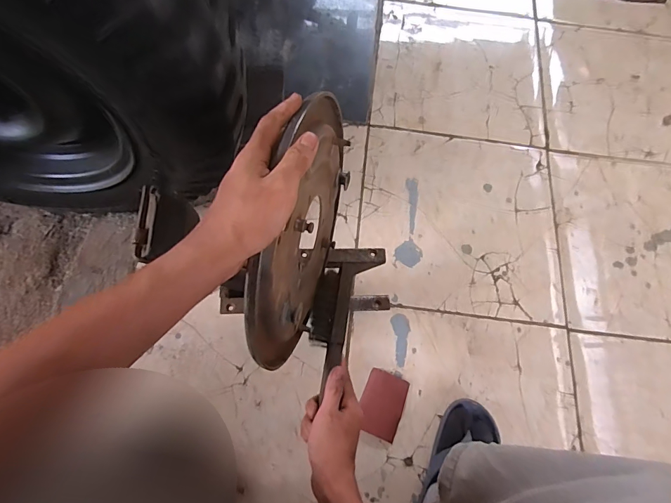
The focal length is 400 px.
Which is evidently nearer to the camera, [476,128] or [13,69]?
[13,69]

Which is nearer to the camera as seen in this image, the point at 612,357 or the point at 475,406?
the point at 475,406

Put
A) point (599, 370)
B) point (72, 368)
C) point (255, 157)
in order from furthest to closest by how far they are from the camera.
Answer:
point (599, 370)
point (255, 157)
point (72, 368)

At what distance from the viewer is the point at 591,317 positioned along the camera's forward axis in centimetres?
75.8

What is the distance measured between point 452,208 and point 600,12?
0.75 m

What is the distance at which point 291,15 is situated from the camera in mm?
1009

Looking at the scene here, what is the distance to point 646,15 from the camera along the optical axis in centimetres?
106.3

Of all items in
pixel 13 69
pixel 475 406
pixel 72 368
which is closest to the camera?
pixel 72 368

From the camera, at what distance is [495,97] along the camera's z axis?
0.94 metres

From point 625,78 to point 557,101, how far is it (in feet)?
0.65

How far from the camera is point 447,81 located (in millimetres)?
955

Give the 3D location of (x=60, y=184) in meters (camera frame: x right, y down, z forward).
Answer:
(-0.454, -0.111, 0.663)

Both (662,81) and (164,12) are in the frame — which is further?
(662,81)

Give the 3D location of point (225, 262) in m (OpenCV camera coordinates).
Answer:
(-0.079, 0.008, 0.286)

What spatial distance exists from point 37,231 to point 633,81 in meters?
1.37

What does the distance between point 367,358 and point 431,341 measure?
0.12 m

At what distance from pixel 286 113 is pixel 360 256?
0.33 metres

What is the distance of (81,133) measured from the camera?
22.88 inches

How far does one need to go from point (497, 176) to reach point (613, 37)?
1.823ft

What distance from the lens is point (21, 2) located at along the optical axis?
0.32m

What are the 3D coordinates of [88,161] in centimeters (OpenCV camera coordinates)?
(-39.1, -14.3, 63.5)

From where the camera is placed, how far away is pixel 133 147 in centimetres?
53.2

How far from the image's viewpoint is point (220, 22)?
1.388 feet
